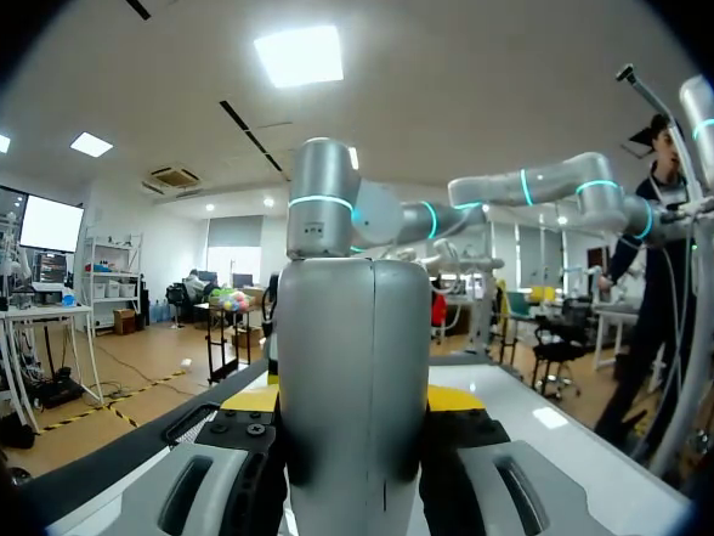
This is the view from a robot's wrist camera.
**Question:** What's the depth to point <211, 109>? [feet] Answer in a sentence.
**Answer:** It's roughly 6.1 feet from the lens.

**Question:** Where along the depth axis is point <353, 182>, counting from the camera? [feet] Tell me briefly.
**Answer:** Somewhere near 1.3 feet.

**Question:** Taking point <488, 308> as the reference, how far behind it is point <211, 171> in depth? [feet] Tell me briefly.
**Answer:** Roughly 3.9 feet farther from the camera.

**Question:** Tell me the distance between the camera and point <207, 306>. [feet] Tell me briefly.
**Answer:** Depth: 6.3 feet.

